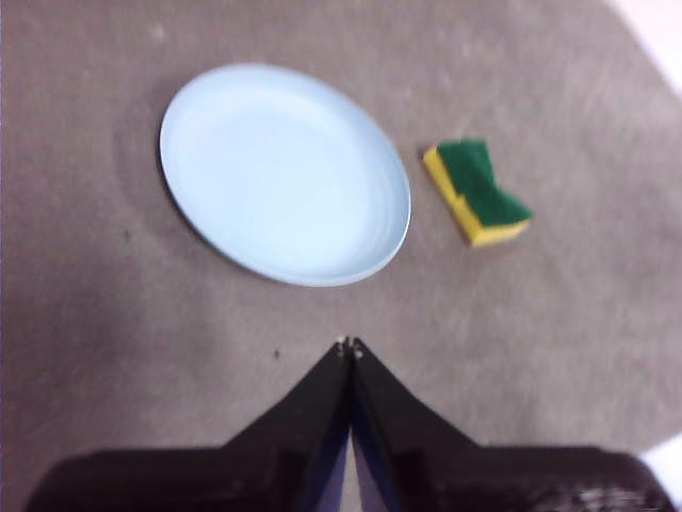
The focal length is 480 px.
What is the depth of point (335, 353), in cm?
11.9
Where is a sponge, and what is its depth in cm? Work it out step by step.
Location: (491, 218)
Opposite edges: (449, 140), (507, 239)
Apparent size = √((507 − 449)² + (239 − 140)²) = 115 px
Real size ≈ 11.1 cm
Depth = focal length × real size ÷ apparent size = 480 × 11.1 ÷ 115 = 46.3 cm
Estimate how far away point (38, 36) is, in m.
0.354
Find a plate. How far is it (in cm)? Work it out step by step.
Location: (280, 170)
Opposite edges: (171, 104), (399, 246)
Apparent size = √((399 − 171)² + (246 − 104)²) = 269 px
Real size ≈ 20.4 cm
Depth = focal length × real size ÷ apparent size = 480 × 20.4 ÷ 269 = 36.4 cm
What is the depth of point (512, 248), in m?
0.481
